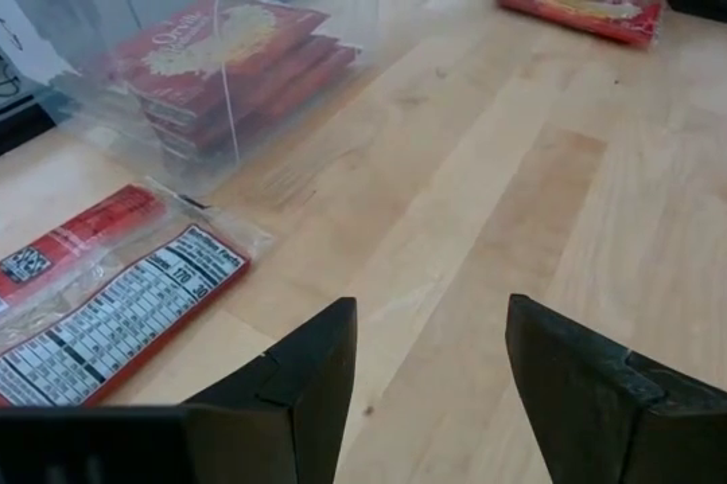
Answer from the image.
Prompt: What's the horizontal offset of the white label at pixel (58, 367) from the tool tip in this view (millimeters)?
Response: Left: 150 mm.

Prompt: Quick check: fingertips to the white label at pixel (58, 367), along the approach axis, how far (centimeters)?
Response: Approx. 5.5 cm.

